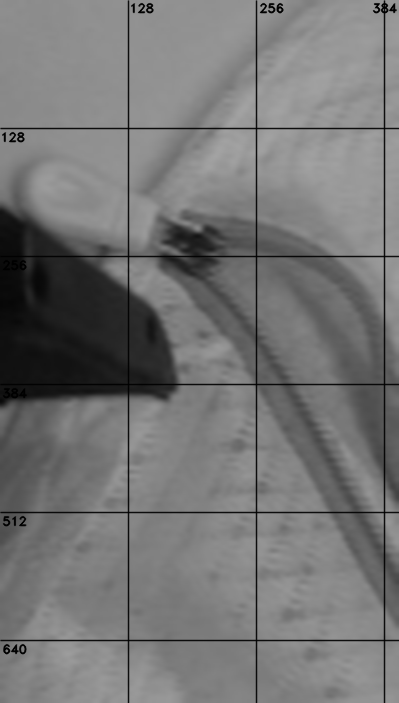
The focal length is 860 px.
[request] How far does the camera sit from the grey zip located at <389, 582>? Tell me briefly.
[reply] Its depth is about 14.6 centimeters.
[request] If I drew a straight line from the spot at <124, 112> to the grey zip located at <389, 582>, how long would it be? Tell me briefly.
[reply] Approximately 8.8 centimeters.
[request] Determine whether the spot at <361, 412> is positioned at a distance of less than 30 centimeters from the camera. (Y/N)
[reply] Y
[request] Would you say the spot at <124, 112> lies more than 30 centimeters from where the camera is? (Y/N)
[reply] N
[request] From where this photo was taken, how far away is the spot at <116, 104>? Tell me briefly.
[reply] That's 13.6 centimeters.
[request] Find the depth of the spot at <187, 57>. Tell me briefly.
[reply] Maybe 14.3 centimeters.
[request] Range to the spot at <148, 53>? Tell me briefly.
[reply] Its depth is about 14.0 centimeters.
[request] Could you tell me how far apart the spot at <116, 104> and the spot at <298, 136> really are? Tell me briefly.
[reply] It's about 3.2 centimeters.
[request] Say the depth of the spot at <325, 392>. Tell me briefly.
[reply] Close to 14.7 centimeters.
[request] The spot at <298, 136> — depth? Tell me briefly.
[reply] About 15.0 centimeters from the camera.
